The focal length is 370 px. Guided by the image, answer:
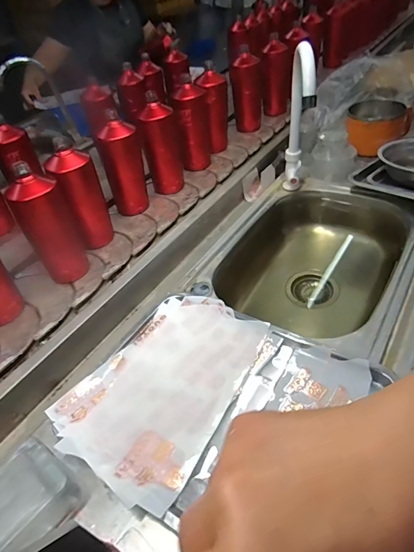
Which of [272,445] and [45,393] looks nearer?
[272,445]

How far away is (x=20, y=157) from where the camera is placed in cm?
78.4

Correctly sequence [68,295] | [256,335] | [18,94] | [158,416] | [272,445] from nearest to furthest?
[272,445] → [158,416] → [256,335] → [68,295] → [18,94]

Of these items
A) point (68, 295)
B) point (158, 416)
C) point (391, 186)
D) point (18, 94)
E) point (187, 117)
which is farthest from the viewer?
point (18, 94)

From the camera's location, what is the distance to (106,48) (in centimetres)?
168.2

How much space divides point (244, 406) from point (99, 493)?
0.656ft

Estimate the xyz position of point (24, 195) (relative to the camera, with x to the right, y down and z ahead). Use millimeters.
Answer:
(-289, -128, 580)

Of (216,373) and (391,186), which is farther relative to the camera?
(391,186)

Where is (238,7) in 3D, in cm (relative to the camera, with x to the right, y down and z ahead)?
(18.1, -152.0, 207.2)

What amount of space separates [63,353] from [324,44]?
1.438 meters

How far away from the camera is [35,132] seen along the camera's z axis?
1340mm

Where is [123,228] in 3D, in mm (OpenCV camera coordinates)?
(-179, -101, 787)

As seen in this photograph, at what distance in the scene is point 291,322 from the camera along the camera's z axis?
0.701m

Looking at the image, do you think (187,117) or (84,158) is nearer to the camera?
(84,158)

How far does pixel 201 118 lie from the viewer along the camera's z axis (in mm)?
896

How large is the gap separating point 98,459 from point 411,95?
110.0 cm

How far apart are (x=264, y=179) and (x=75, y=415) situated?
2.216ft

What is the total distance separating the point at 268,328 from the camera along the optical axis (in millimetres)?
547

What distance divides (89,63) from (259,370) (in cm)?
177.1

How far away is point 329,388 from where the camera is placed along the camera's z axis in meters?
0.479

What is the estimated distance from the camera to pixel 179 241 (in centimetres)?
72.8

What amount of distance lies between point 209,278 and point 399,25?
1664mm

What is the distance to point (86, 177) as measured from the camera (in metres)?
0.672
